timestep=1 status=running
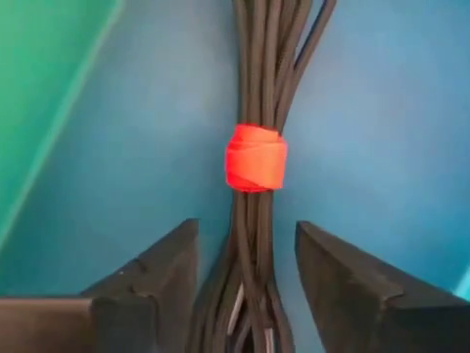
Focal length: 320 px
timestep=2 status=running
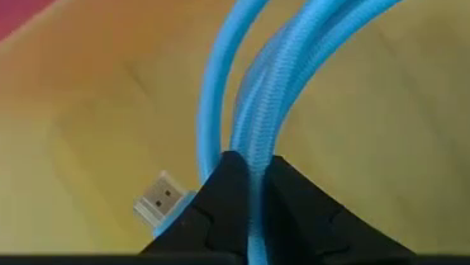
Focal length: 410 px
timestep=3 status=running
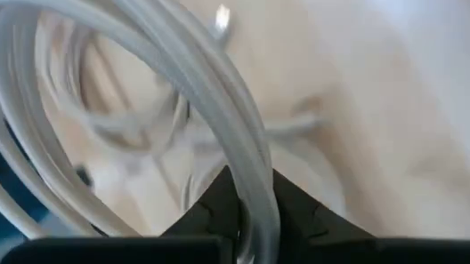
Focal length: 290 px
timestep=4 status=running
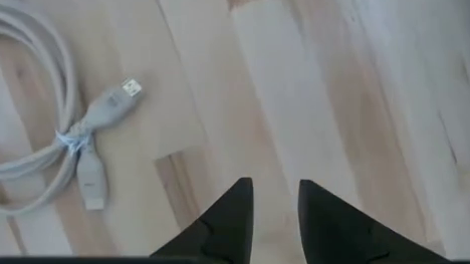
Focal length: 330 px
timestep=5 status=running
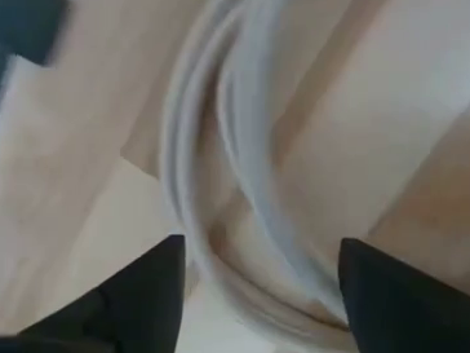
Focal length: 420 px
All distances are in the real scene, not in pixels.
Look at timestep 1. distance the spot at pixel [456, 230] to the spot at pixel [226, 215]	0.095 m
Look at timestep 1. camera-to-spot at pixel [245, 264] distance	0.104 m
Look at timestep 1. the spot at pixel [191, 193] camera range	0.120 m
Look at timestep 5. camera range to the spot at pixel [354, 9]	0.126 m
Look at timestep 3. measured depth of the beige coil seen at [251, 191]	0.075 m
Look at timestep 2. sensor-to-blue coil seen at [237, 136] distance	0.105 m
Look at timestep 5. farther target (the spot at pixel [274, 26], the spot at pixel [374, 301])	the spot at pixel [274, 26]
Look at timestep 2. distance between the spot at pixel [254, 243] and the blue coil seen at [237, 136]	0.027 m
